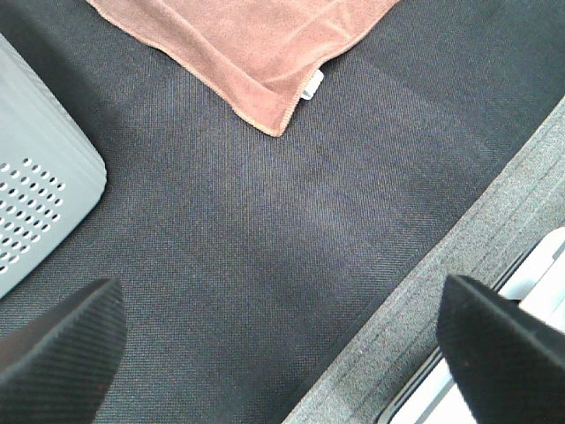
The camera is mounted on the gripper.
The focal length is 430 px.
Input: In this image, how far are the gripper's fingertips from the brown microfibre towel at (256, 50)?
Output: Approximately 34.9 centimetres.
